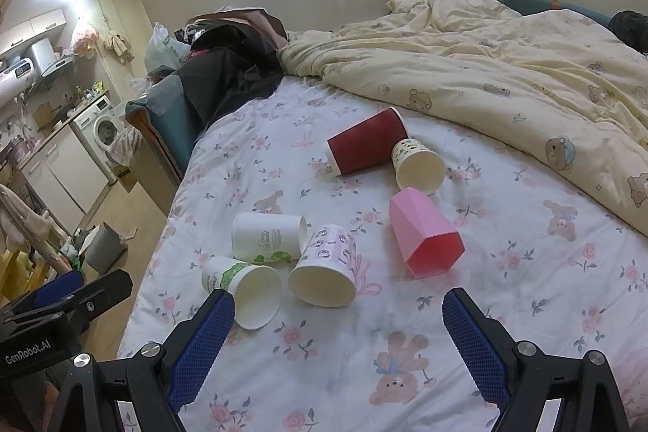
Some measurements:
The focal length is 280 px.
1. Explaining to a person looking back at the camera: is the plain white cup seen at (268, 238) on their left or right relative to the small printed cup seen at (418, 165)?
right
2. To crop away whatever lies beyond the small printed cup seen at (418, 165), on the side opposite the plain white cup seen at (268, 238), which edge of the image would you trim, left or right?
right
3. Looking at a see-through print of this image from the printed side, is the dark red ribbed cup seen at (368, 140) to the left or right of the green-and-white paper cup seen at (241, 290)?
right
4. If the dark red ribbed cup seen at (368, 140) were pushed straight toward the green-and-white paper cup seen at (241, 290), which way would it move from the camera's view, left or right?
left
